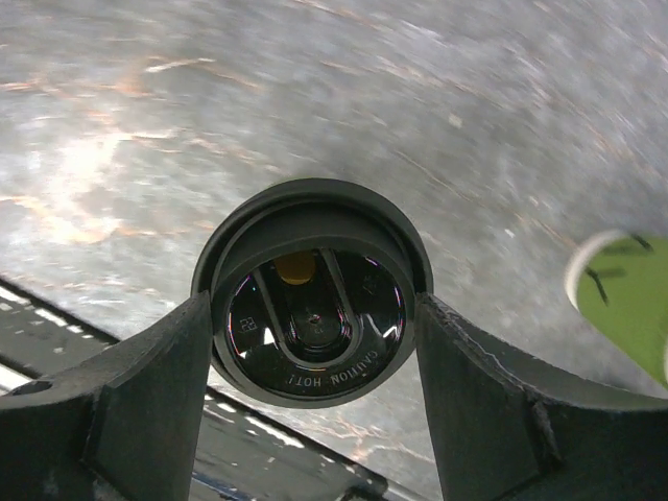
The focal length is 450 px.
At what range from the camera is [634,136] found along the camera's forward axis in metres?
0.280

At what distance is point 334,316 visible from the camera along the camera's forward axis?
150 millimetres

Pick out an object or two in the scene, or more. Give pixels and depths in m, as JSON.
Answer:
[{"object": "marbled grey table", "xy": [88, 104], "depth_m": 0.235}, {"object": "takeout coffee", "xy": [311, 280], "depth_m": 0.146}]

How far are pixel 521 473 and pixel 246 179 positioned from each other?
21.7 centimetres

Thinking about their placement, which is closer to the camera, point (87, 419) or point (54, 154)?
point (87, 419)

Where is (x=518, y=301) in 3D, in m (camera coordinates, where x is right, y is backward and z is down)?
(0.123, -0.305, 0.034)

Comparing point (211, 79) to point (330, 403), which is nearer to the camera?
point (330, 403)

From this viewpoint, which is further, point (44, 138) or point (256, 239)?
point (44, 138)

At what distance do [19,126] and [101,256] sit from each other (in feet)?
0.264

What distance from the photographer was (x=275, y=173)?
25.9cm

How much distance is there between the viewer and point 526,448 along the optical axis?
6.8 cm

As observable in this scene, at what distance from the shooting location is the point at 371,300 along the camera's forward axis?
14.8 centimetres

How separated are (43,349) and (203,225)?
12.9 centimetres

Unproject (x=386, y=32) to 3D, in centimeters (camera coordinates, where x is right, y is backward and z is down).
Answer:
(2.8, -24.4, -11.8)

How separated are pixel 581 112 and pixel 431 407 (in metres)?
0.228

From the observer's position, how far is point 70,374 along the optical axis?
8.3 centimetres

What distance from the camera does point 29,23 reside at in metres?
0.221

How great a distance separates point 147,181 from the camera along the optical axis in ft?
0.823
